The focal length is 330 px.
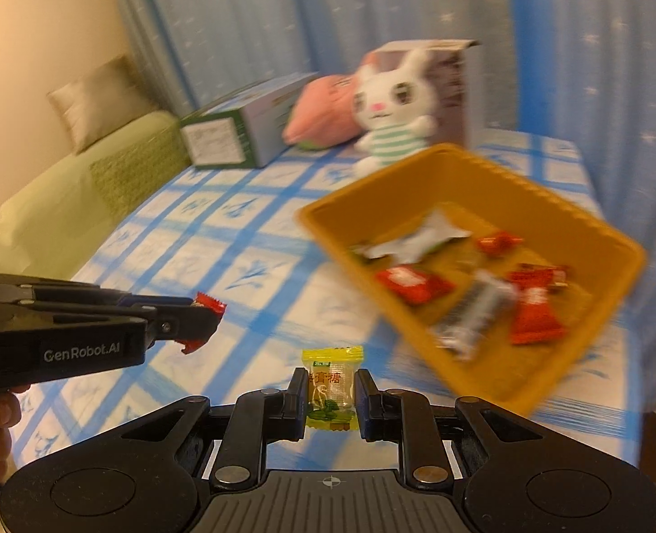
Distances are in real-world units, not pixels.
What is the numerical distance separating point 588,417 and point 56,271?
163.3cm

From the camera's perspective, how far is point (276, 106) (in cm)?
60.4

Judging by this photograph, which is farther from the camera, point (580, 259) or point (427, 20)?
point (427, 20)

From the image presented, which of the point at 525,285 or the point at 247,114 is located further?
the point at 247,114

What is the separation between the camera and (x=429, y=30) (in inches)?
20.24

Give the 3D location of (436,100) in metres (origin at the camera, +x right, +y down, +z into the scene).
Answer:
(0.154, -0.242, 0.430)

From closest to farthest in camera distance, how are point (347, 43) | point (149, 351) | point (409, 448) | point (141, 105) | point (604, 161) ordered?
point (409, 448) < point (149, 351) < point (604, 161) < point (347, 43) < point (141, 105)

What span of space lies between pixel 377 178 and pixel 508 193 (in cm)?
14.2

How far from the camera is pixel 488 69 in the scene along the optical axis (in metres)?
0.510

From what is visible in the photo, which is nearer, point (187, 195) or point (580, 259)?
point (580, 259)

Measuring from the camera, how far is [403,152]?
0.421 metres

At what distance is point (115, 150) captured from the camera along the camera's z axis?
3.826 feet

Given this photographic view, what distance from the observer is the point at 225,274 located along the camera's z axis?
0.406 metres

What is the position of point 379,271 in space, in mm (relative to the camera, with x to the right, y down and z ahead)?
(44, 4, 288)

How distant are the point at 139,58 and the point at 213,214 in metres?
1.427

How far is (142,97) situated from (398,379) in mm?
1676

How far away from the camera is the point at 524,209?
30.3 cm

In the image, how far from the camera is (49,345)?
0.078 m

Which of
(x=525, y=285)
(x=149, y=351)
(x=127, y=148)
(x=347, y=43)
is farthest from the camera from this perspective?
(x=127, y=148)

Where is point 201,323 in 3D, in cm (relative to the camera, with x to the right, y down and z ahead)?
(-6.8, 2.9, 17.2)

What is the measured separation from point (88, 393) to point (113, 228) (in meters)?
1.189

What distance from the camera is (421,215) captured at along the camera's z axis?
0.392 metres

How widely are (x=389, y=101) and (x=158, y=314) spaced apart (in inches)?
15.04
